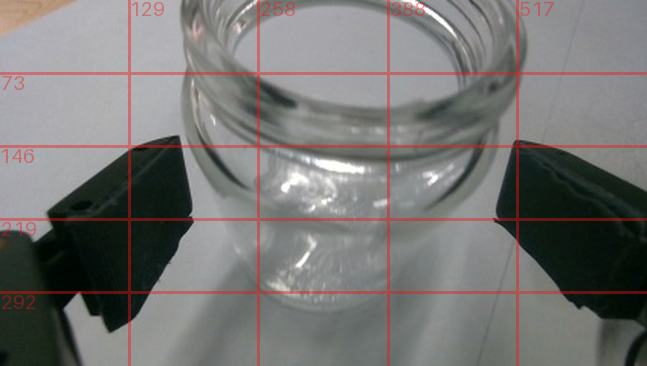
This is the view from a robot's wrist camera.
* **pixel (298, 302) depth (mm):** 128
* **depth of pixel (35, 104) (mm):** 170
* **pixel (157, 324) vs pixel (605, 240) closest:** pixel (605, 240)
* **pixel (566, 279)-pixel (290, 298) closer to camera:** pixel (566, 279)
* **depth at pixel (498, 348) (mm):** 124
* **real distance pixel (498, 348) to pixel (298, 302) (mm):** 77
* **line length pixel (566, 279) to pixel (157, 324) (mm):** 127
